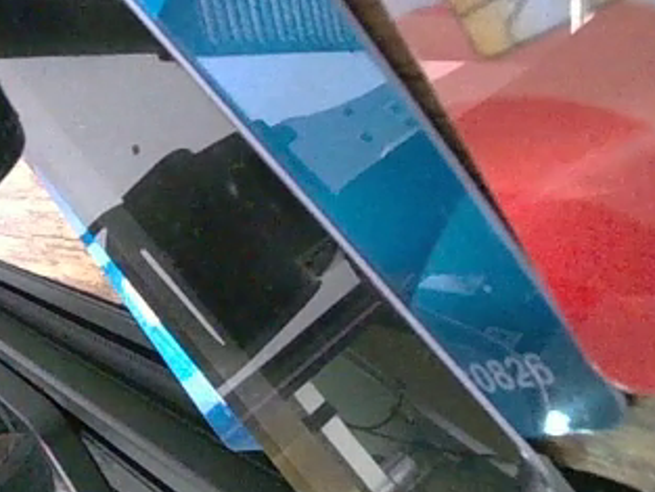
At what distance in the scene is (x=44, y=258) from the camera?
6.34 inches

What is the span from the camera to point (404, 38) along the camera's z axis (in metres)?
0.052

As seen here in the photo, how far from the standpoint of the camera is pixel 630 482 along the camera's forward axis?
2.44 inches

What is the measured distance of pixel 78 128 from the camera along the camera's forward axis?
4.00 inches

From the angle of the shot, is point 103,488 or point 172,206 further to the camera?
point 103,488

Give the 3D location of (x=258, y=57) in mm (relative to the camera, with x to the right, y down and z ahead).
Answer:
(-6, -15, 64)

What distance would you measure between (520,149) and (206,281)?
5.4 centimetres

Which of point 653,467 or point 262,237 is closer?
point 653,467

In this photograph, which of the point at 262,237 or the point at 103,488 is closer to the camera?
the point at 262,237

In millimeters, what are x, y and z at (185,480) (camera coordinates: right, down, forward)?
(-29, 47, 167)

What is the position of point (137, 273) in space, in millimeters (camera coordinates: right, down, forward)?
(-27, 4, 115)

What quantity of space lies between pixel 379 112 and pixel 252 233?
27 mm

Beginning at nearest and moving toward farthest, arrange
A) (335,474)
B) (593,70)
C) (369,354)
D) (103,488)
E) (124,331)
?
(593,70)
(369,354)
(335,474)
(124,331)
(103,488)

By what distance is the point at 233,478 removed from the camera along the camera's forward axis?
0.518 feet

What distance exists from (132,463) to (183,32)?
16.4 centimetres

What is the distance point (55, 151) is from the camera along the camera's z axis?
113mm

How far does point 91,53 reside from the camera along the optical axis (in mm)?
87

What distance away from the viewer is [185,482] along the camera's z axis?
167mm

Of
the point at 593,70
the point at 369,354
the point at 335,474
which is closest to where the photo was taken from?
the point at 593,70

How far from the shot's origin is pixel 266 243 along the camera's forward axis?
8.0cm

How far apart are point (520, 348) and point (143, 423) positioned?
0.142 meters

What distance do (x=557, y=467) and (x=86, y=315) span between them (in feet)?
0.608

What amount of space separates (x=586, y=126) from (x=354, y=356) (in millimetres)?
40
